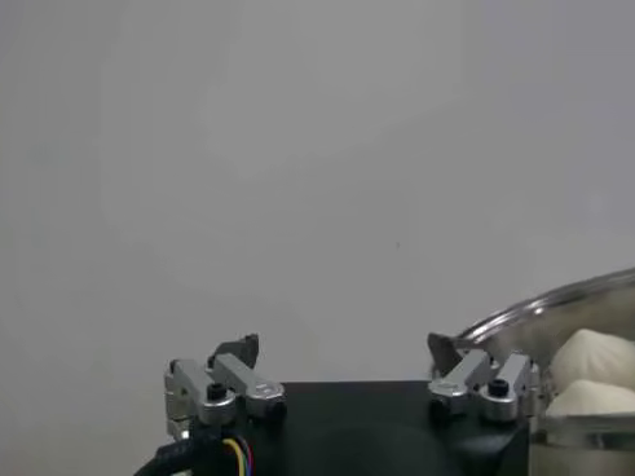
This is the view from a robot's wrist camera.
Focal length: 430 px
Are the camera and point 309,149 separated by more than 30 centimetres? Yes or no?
yes
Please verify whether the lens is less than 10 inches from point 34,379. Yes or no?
no
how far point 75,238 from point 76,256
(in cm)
2.7 centimetres
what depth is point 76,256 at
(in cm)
62.3 centimetres
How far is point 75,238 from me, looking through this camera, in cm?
62.4 centimetres
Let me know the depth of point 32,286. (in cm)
62.0 centimetres
